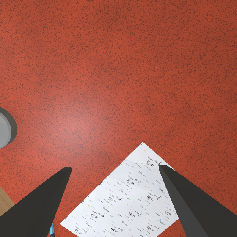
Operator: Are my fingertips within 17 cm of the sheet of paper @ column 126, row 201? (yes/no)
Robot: No.
